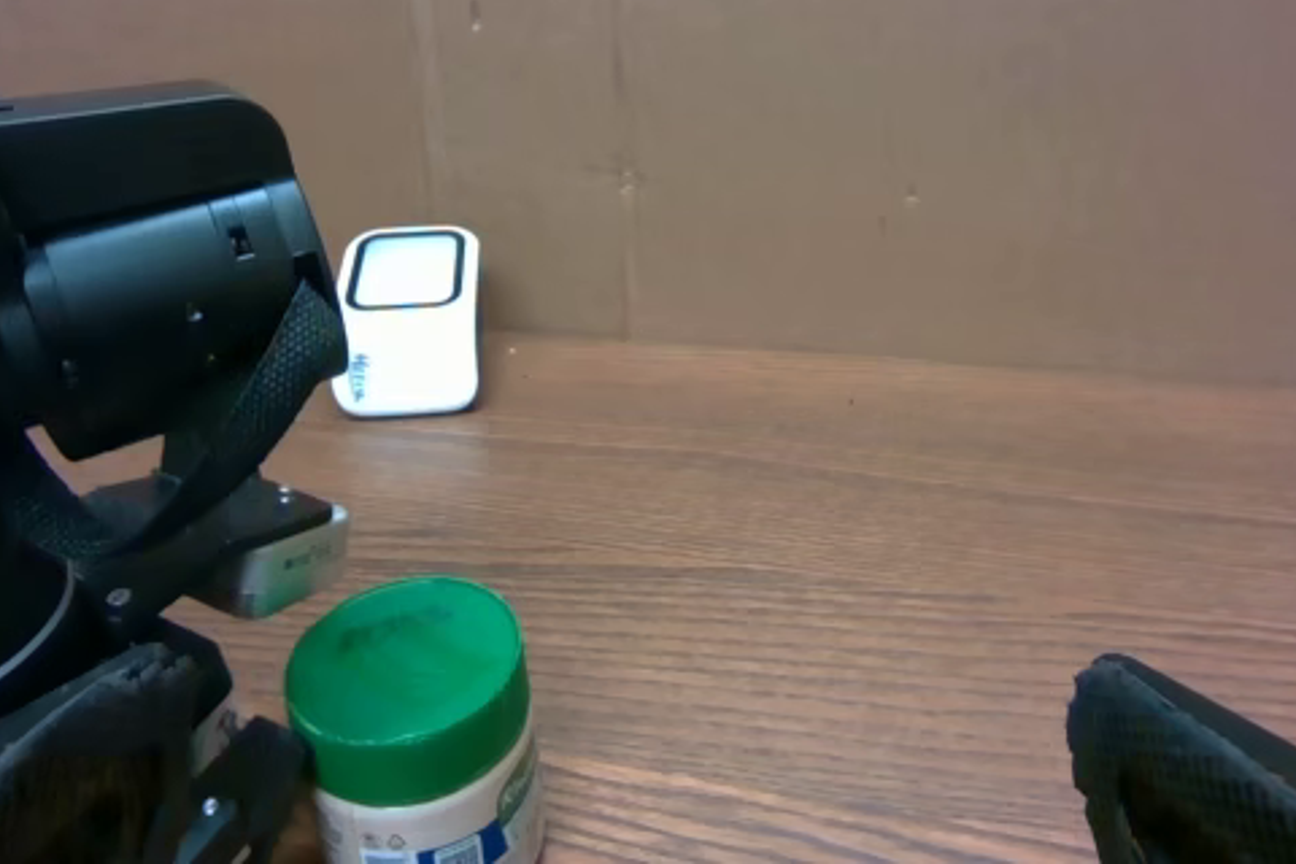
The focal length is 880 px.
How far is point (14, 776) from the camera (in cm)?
6.9
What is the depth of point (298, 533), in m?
0.231
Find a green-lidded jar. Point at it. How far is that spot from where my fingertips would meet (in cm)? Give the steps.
Where the fingertips would meet: pixel (651, 696), depth ≈ 9.5 cm
Green-lidded jar: pixel (411, 706), depth ≈ 22.7 cm
Forward = object depth − fingertip depth = 22.7 − 9.5 = 13.2 cm
Right of the fingertips ≈ -6.3 cm
Down from the fingertips ≈ 5.2 cm
Straight-line distance = √(forward² + right² + down²) = √(13.2² + (-6.3)² + 5.2²) = 15.5 cm
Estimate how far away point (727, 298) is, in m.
0.630
